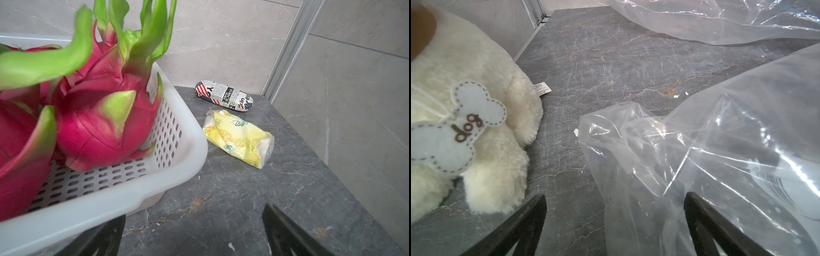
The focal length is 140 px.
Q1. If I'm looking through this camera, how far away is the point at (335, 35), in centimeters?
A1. 35.2 cm

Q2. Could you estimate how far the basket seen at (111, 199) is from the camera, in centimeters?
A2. 8.3 cm

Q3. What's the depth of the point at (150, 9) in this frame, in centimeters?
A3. 12.7 cm

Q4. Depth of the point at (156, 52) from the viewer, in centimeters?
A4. 15.9 cm

